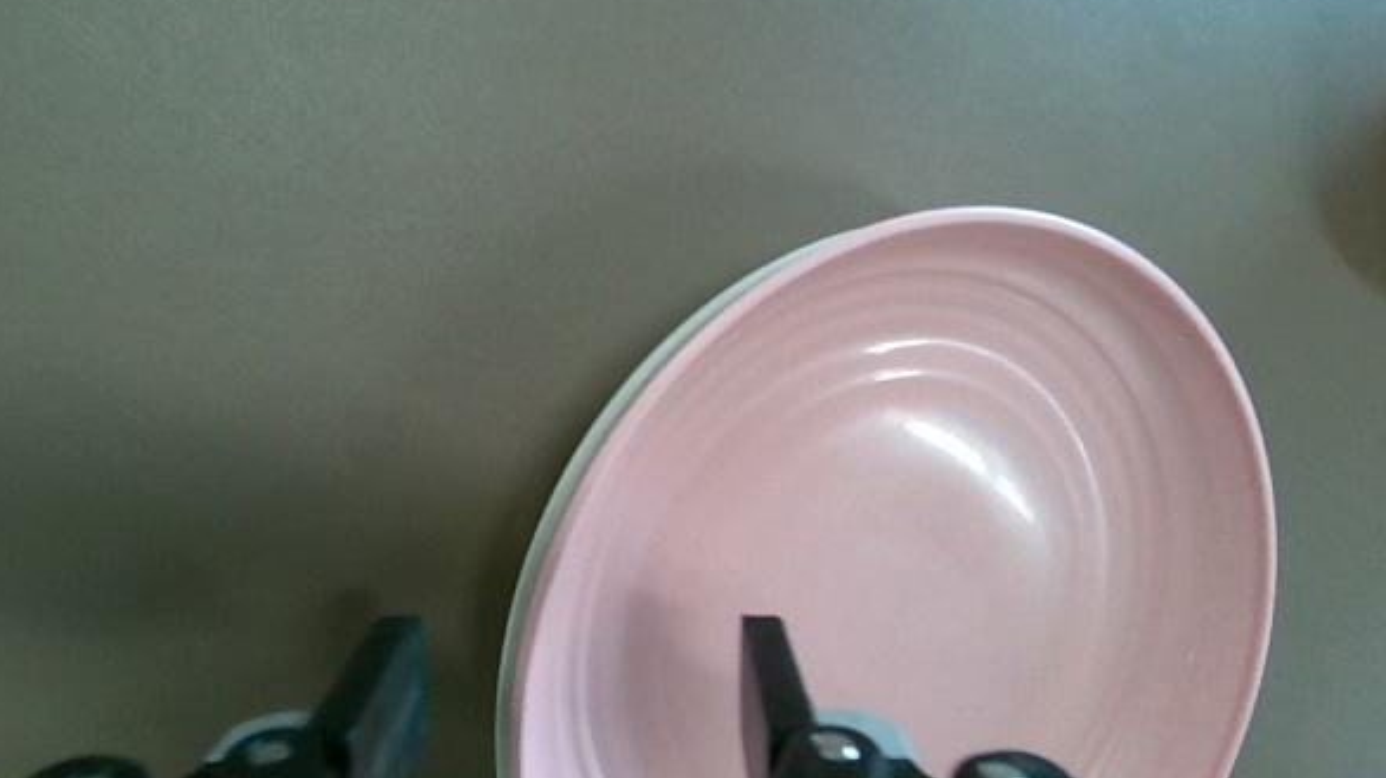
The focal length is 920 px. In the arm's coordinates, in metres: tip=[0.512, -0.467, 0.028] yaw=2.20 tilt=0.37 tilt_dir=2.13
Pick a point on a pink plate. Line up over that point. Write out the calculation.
Pink plate: pixel (937, 521)
Going straight down, the gripper lands at: (578, 660)
Gap right in the image ≈ 0.082 m
Gap up in the image ≈ 0.013 m
Image right, in the arm's axes = (cos(yaw), sin(yaw)) = (cos(2.20), sin(2.20)) = (-0.589, 0.808)
Image up, in the arm's axes = (-sin(yaw), cos(yaw)) = (-0.808, -0.589)
Move = gap right × image right + gap up × image up = 0.082 × (-0.589, 0.808) + 0.013 × (-0.808, -0.589) = (-0.059, 0.059) m
New position = tip + move = (0.512, -0.467) + (-0.059, 0.059) = (0.453, -0.408) m
Distance to move = √((-0.059)² + 0.059²) = 0.083 m
Lined up before moving (within 0.02 m)? 0.083 ≥ 0.02, so no
